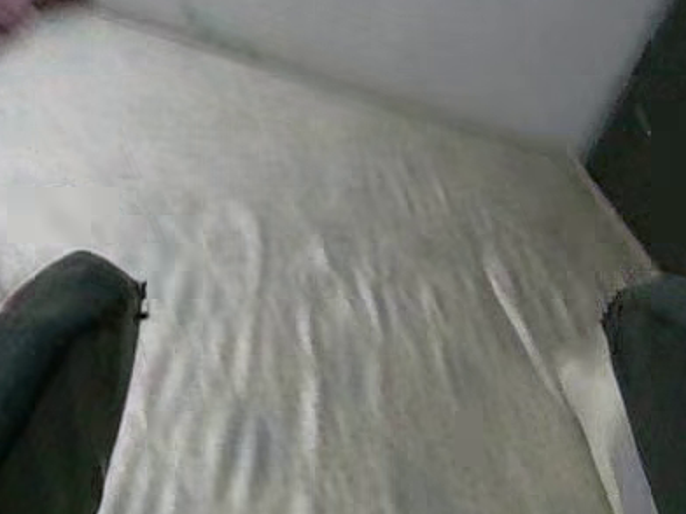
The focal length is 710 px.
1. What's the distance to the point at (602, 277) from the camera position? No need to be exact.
Around 107 centimetres.
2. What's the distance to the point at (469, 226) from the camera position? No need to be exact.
Around 107 centimetres.
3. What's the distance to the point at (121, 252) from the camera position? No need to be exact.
Around 73 centimetres.
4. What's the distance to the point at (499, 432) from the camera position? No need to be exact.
Around 70 centimetres.
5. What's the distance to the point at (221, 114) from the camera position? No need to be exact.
Around 111 centimetres.
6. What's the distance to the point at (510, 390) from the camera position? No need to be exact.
Around 76 centimetres.
